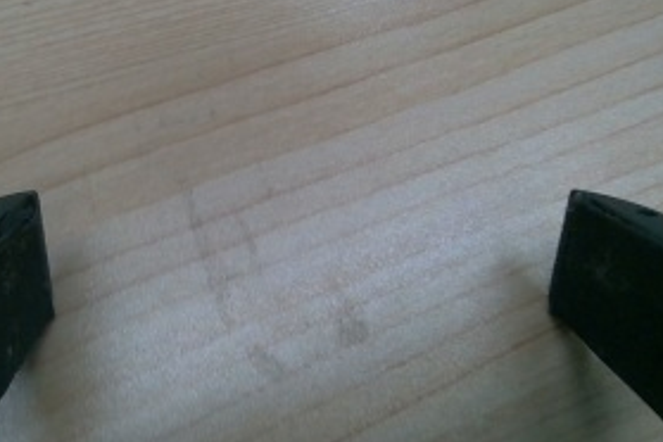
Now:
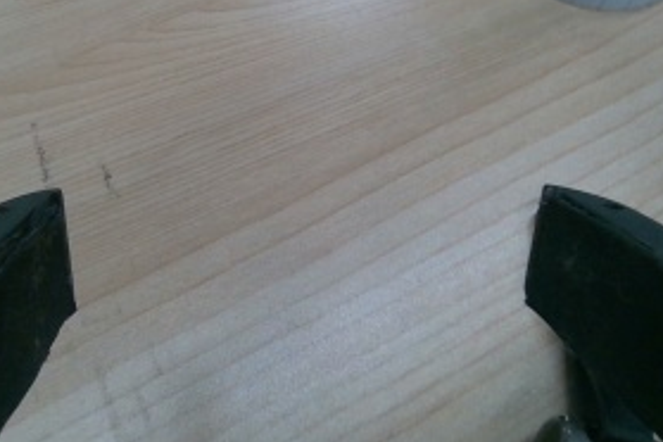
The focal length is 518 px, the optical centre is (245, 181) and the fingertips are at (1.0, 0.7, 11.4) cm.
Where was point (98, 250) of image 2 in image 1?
[183, 39]
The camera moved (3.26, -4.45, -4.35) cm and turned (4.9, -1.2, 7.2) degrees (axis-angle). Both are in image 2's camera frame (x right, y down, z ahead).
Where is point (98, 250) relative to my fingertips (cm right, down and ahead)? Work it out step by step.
Match in image 1: (183, 39)
Lens distortion: small
Corrected for the turn = (183, 39) rotated by (-4.9, 1.2, -7.2) degrees = (181, 94)
Shift in y = 94 - 250 = -156 px
Pixels from centre = 94 - 181 = -87 px
Depth = (focal length * move down - pixels from centre * move ahead) / shift = (518 * (-4.45) - (-87) * (-4.35)) / (-156) = (-2305.1 - 378.45) / (-156) = -2683.55 / (-156) = 17.2 cm
Right of the camera = (x - centre x) * depth / focal length = (98 - 245) * 17.2 / 518 = -4.9 cm
Down from the camera = (y - centre y) * depth / focal length = (250 - 181) * 17.2 / 518 = 2.3 cm
From the fingertips = (right, down, depth) - fingertips = (-4.9, 2.3, 17.2) - (1.0, 0.7, 11.4) = (-5.9, 1.6, 5.8) cm
Between the fingers? no
